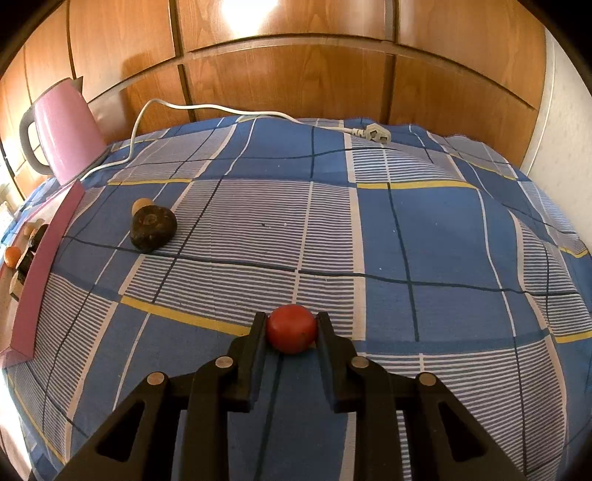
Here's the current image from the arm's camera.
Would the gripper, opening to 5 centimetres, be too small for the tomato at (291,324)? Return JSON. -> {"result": false}
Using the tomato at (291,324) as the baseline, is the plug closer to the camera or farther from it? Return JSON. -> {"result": "farther"}
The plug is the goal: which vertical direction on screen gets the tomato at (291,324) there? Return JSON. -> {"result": "up"}
